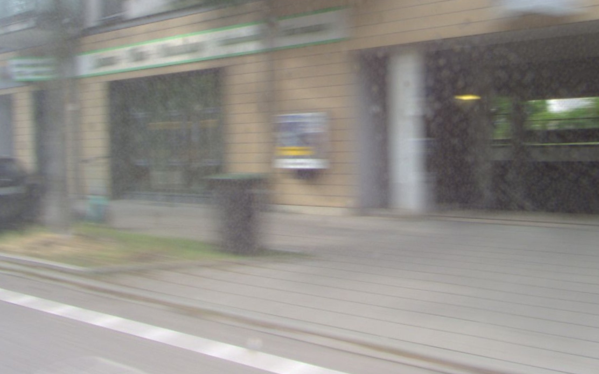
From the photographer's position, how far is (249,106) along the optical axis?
11084 mm

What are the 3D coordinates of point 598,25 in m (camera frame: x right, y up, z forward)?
(4.46, 2.31, 7.50)

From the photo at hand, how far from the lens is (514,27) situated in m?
7.91

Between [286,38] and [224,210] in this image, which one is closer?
[224,210]

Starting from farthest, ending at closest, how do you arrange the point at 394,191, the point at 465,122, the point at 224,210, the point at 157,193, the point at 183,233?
1. the point at 465,122
2. the point at 157,193
3. the point at 394,191
4. the point at 183,233
5. the point at 224,210

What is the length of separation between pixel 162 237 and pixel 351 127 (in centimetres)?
384

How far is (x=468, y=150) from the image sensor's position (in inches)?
615

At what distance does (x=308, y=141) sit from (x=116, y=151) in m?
6.52

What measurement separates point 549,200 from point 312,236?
2202 cm

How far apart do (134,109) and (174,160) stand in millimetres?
1918

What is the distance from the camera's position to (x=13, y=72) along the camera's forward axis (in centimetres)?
1480

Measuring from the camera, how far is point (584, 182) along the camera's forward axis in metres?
25.3

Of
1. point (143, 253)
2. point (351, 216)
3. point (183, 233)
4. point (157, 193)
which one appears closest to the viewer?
point (143, 253)

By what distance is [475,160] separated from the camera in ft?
53.2

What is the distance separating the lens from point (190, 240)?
7972 millimetres

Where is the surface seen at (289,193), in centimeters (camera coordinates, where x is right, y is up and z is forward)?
(-19, -13, 1065)

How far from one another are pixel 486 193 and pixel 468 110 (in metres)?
3.31

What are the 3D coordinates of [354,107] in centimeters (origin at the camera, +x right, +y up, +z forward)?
(105, 144, 990)

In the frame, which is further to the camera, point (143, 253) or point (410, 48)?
point (410, 48)

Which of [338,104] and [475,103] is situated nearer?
[338,104]

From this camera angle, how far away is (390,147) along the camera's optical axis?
11.2 metres

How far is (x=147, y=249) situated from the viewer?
25.1 feet

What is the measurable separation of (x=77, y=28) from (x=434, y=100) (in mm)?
9492
